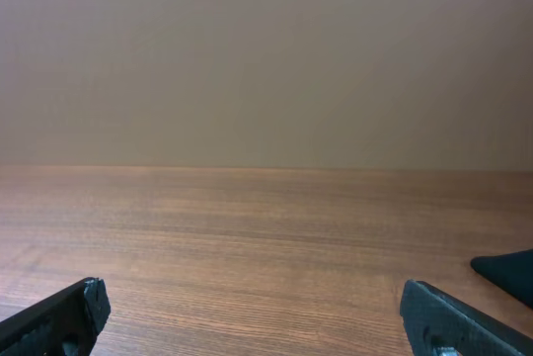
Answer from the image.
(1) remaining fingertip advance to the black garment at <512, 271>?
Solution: 18.6 centimetres.
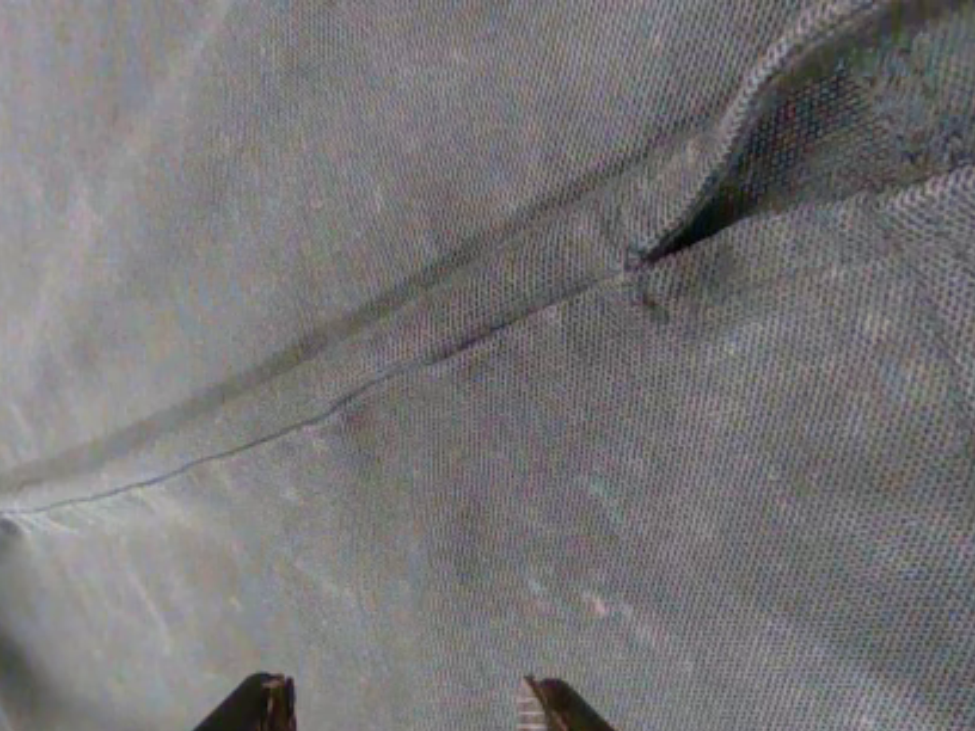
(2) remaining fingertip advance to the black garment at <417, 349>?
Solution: 6.7 centimetres.
